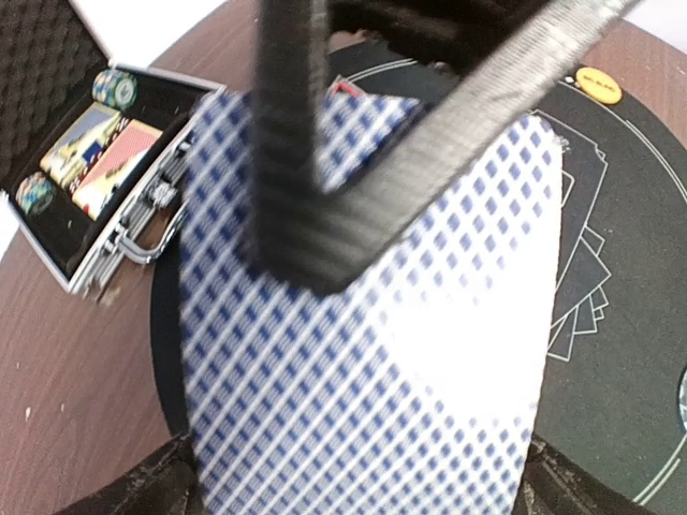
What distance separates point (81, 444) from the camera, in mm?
~200 millimeters
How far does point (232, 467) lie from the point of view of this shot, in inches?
~2.3 inches
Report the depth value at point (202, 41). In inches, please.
~13.9 inches
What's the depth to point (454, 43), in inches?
~2.6 inches
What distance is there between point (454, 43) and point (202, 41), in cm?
~42.0 centimeters
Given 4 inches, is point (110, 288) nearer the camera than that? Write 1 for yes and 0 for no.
0
